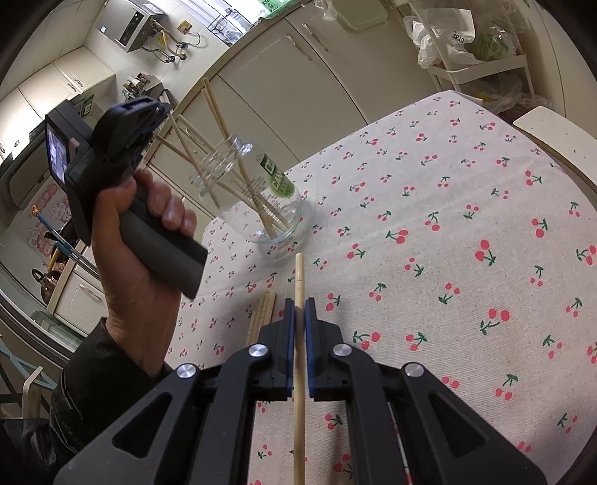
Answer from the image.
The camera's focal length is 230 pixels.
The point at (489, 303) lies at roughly 9.0 cm from the camera.
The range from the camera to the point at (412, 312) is 12.2 cm.
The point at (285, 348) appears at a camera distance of 8.1 cm.
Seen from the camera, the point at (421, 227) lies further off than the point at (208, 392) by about 8.7 cm.
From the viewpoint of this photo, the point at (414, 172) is 18.1 cm away.
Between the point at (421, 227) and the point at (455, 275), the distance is 4.7 cm.
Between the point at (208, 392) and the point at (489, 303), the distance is 13.8 cm.
